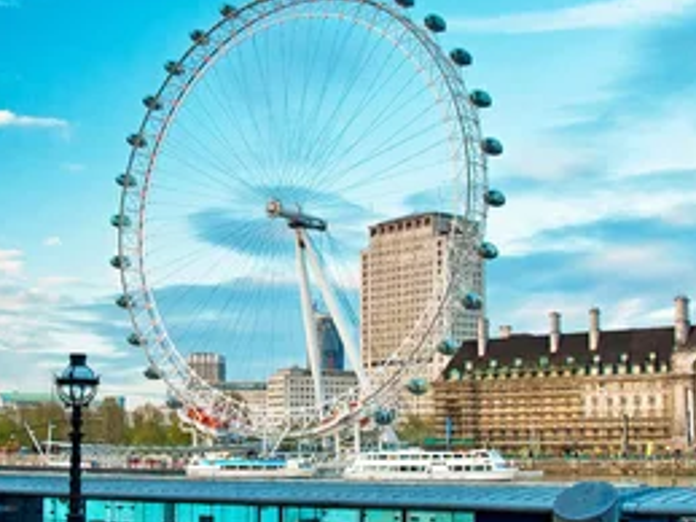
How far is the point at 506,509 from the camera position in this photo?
26.6 m

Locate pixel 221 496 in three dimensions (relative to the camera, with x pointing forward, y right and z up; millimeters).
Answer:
(29389, -2746, -5096)

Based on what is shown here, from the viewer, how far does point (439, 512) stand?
29992 mm

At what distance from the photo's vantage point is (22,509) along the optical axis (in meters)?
38.3

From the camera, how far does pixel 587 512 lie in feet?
70.4

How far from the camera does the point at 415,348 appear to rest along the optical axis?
7405 centimetres

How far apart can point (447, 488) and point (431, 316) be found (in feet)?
131

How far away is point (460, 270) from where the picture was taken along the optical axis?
69.1 metres

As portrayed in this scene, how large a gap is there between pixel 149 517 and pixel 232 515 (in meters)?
3.78

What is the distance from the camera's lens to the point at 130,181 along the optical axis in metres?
77.2

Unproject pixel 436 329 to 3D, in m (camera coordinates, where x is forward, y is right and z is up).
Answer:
(73.09, 4.71, -3.66)

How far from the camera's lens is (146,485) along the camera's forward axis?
3465cm

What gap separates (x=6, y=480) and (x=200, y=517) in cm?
731

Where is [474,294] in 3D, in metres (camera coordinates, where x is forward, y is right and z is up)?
(69.34, 6.37, -1.69)

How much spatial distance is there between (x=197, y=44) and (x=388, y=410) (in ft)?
78.7

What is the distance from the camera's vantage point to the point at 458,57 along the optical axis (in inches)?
2584

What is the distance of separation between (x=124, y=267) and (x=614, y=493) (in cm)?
5838
